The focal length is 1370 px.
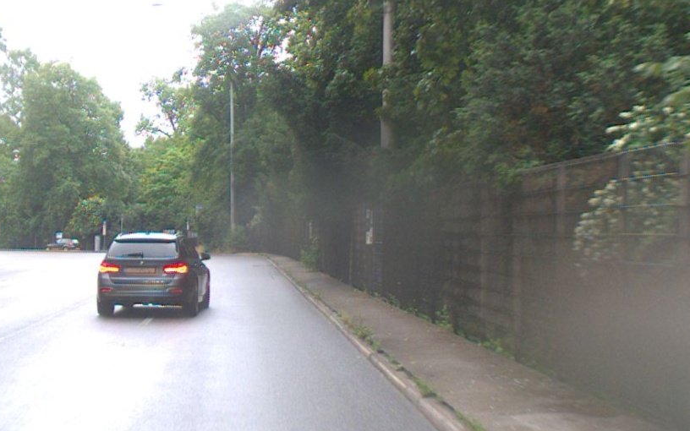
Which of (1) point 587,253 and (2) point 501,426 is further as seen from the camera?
(1) point 587,253

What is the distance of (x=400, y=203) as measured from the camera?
988 inches

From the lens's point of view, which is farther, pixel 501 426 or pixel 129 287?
pixel 129 287

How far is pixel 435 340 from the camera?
17.1 meters

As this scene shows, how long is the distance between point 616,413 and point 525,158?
476cm

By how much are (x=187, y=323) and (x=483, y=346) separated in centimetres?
729

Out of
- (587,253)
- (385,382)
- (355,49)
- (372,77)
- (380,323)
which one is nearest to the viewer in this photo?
(587,253)

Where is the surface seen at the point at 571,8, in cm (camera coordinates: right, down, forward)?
(250, -219, 1537)

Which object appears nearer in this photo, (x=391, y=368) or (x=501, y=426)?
(x=501, y=426)

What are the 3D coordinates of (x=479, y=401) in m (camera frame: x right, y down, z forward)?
(1.09, 1.44, 11.20)

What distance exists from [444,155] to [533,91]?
27.2ft

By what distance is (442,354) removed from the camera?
15284 mm

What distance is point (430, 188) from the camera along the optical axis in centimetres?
2174

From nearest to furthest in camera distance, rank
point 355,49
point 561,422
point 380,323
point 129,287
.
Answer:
1. point 561,422
2. point 380,323
3. point 129,287
4. point 355,49

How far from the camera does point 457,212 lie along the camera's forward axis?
18850mm

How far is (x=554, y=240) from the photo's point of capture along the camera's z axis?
13.1 m

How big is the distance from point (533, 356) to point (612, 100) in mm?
2814

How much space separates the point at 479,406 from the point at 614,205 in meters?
3.05

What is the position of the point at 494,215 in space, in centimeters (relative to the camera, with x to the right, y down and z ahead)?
(175, 0, 1625)

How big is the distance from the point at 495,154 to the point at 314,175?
2024cm

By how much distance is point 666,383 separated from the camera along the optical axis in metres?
11.3

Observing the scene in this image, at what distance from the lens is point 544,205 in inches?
529

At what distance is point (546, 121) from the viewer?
15.3 m
